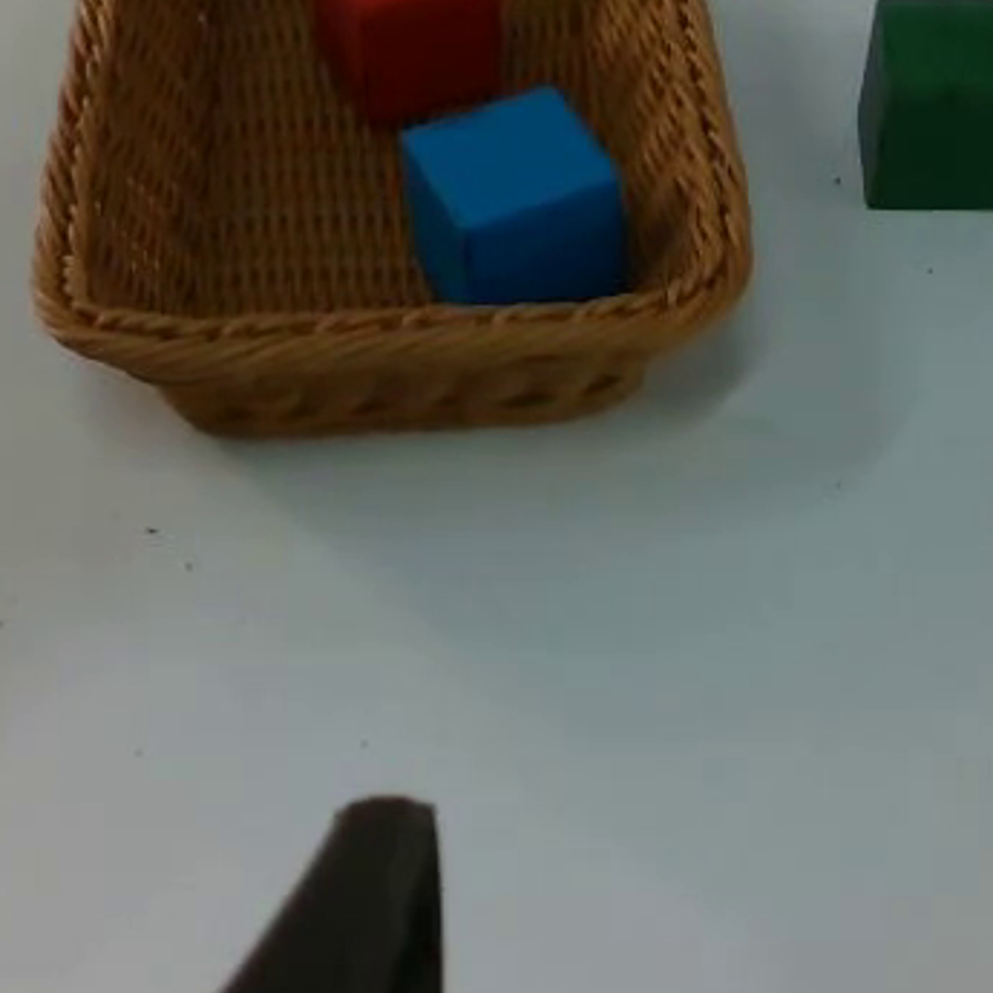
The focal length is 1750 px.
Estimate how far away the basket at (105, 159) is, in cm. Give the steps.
Real size ≈ 19.6 cm
Edge pixels: (59, 107), (724, 80)
Size in the image = √((724 − 59)² + (107 − 80)²) = 666 px
Depth = focal length × real size / size in the image = 1750 × 19.6 / 666 = 51.5 cm
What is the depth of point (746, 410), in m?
0.522
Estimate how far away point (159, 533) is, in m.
0.493
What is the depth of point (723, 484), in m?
0.503
